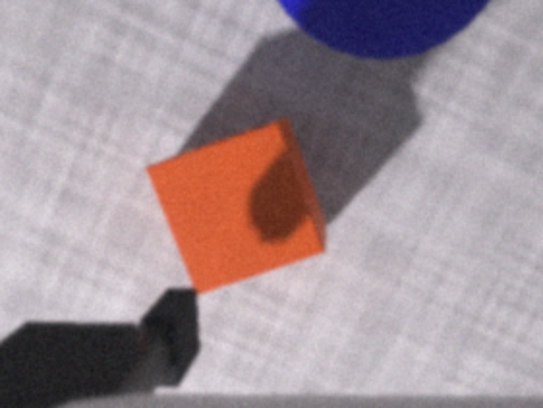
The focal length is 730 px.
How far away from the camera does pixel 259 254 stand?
0.558 feet

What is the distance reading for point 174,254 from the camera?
0.671 feet

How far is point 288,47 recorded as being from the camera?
0.635ft

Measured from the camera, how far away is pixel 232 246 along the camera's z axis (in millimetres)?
170

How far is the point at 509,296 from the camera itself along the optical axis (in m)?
0.198

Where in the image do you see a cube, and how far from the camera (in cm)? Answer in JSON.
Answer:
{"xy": [240, 205], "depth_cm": 16.9}
